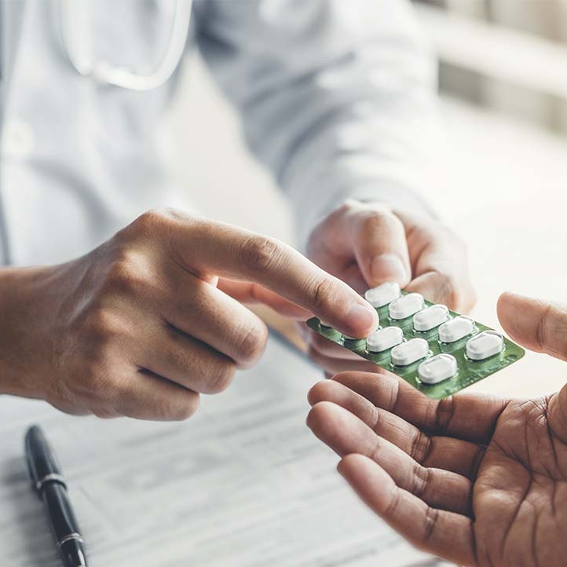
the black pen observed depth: 616 mm.
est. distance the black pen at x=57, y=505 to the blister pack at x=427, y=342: 184 mm.
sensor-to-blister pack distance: 606 mm.
